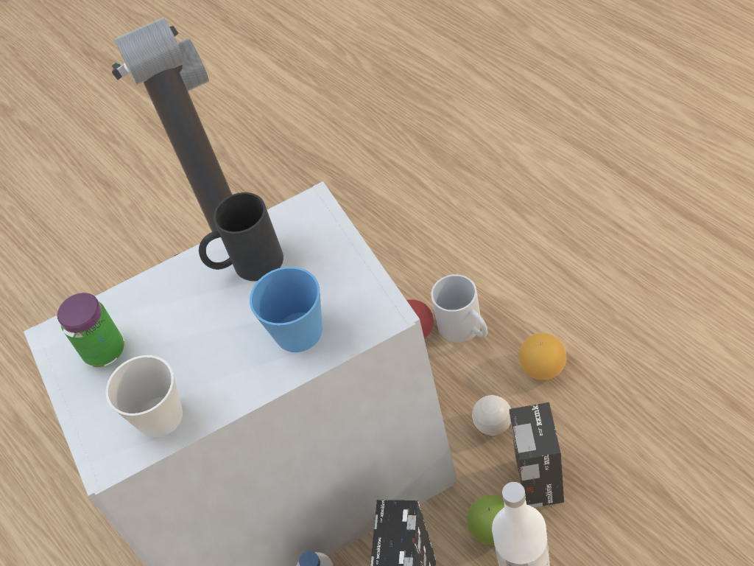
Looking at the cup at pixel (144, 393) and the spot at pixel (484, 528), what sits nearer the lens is the cup at pixel (144, 393).
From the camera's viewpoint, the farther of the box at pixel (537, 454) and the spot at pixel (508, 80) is the spot at pixel (508, 80).
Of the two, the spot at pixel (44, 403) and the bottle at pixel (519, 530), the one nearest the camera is the bottle at pixel (519, 530).
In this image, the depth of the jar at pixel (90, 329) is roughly 4.7 ft.
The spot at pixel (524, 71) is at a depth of 7.8 ft.
